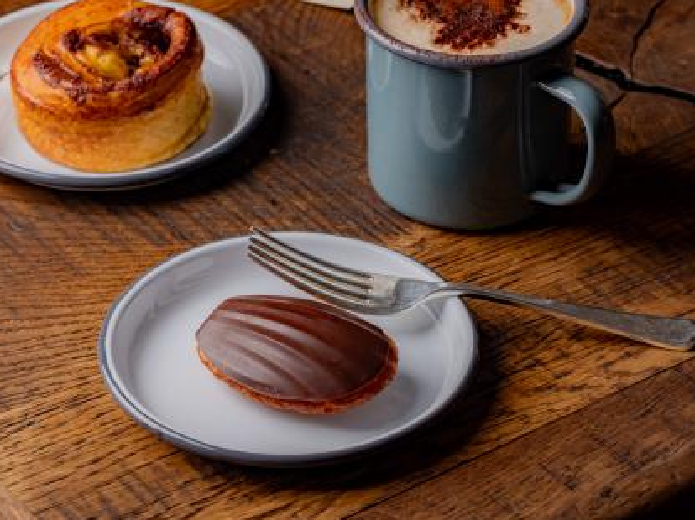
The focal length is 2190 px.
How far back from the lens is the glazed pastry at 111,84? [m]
From the lens, the glazed pastry at 111,84 is about 0.887 metres away.
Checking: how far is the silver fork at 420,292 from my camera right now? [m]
In camera coordinates, the silver fork at 420,292 has a depth of 0.820 metres.
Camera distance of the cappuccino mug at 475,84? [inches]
Seen from the camera, the cappuccino mug at 475,84 lies at a depth of 32.4 inches.
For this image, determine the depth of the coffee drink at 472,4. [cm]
Relative to the camera, the coffee drink at 472,4 sits at a depth of 85.0 centimetres.
